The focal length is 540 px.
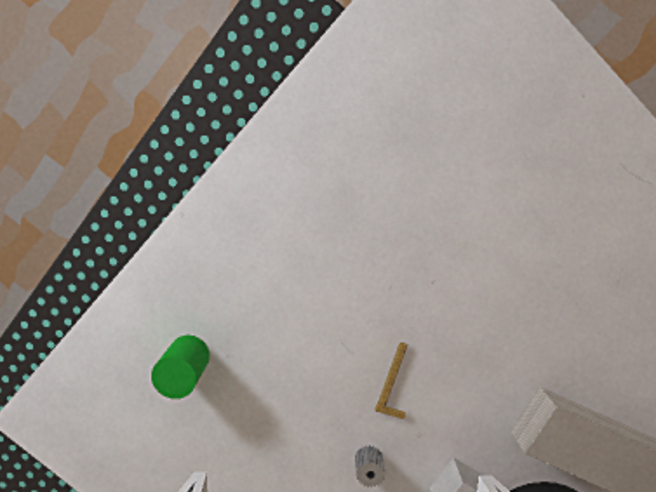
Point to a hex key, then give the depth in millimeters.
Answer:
(388, 385), 401 millimeters

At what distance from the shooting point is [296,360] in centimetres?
40.4

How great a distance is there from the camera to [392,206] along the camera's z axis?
15.06 inches

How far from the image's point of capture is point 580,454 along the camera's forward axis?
382 mm

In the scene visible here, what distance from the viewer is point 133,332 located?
401 mm

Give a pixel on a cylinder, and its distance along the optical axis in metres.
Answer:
(180,367), 0.359 metres

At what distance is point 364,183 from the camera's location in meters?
0.38

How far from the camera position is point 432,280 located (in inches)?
15.43

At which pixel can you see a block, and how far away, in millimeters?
[597, 449], 381 millimeters

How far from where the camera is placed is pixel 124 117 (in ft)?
3.46

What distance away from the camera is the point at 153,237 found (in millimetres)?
387

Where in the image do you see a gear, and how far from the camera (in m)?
[369, 466], 0.395 m
